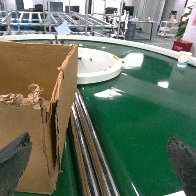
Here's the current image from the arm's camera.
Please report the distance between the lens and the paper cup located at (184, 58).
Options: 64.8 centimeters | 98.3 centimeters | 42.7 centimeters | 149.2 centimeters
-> 98.3 centimeters
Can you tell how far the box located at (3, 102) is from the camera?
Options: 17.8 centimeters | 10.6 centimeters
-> 17.8 centimeters
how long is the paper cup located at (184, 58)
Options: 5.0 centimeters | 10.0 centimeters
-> 10.0 centimeters
